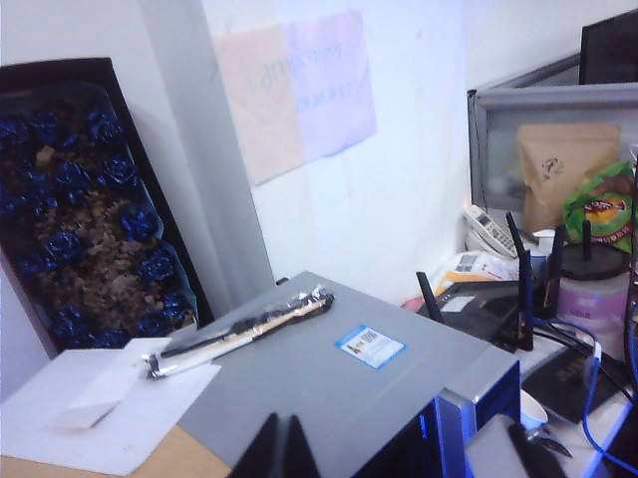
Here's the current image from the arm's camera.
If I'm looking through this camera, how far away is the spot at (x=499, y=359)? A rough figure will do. 16 in
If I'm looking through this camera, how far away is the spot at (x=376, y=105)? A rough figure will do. 33 in
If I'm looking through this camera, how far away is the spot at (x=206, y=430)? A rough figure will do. 16 in
